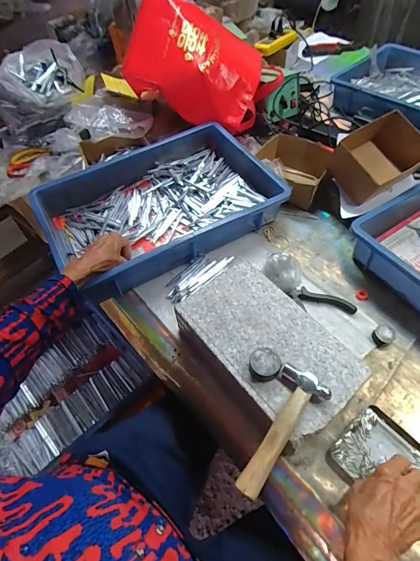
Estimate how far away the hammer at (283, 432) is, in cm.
38.3
